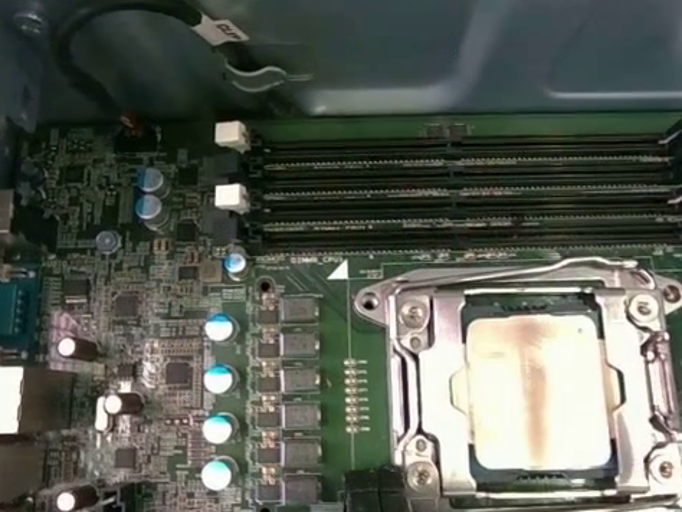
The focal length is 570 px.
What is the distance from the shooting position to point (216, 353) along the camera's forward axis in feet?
0.56

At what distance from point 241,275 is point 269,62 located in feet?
0.21

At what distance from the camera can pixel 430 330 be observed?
16.9cm

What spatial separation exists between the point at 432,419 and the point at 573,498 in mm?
45

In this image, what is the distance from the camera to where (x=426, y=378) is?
164 millimetres

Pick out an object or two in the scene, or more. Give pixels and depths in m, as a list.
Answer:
- cpu cover (416, 397): 0.164 m
- green motherboard (158, 338): 0.172 m

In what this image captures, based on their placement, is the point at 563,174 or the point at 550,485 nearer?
the point at 550,485

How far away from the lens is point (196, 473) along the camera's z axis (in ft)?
0.53

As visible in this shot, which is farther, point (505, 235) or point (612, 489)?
point (505, 235)

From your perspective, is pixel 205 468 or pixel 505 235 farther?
pixel 505 235

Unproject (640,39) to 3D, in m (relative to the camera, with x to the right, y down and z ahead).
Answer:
(0.083, -0.060, 0.158)

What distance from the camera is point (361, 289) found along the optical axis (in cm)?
17.5

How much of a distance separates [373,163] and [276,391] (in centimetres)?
7.8

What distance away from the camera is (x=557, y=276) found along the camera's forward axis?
175 millimetres

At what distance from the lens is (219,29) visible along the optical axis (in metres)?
0.15

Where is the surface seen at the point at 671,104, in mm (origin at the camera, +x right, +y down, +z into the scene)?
(110, -50, 189)

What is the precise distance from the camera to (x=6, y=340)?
167mm

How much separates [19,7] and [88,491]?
12.6 cm
